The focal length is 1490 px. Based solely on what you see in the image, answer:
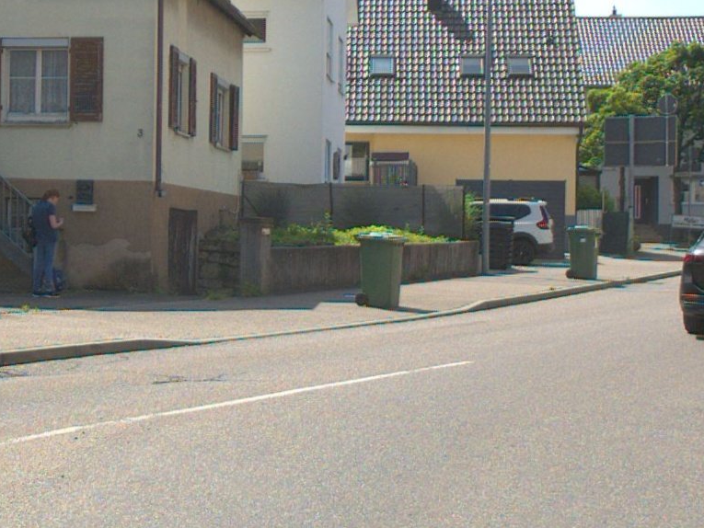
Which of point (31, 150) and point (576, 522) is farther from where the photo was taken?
point (31, 150)

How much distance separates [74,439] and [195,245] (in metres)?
18.7

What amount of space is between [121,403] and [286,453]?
8.41ft

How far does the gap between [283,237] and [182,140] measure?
3.90m

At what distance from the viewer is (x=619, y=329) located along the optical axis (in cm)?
1876

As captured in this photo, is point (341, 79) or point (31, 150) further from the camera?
point (341, 79)

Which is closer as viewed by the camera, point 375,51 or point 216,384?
point 216,384

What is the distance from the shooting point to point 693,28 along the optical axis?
235 feet

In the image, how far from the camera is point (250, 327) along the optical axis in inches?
731

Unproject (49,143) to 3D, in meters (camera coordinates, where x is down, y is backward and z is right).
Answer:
(-1.91, -24.24, -5.01)

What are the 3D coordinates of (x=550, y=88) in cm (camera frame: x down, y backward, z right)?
(-538, -4874, 634)

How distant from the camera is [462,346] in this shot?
16158mm

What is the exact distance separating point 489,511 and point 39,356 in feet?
25.1

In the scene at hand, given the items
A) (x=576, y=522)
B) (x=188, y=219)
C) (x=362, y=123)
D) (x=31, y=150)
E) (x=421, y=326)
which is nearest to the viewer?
(x=576, y=522)

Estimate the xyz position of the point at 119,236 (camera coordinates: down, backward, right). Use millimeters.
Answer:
(-415, -24154, -3814)

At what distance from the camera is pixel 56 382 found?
12382 millimetres

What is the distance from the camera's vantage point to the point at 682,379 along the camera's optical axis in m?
13.5

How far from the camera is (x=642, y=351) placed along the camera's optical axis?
16.0 metres

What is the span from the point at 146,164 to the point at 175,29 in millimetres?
2633

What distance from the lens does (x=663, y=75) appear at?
6593 centimetres

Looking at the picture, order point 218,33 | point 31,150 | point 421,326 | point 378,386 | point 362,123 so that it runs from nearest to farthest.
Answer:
point 378,386
point 421,326
point 31,150
point 218,33
point 362,123

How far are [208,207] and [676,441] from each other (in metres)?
19.6

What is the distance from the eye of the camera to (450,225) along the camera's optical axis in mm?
33162
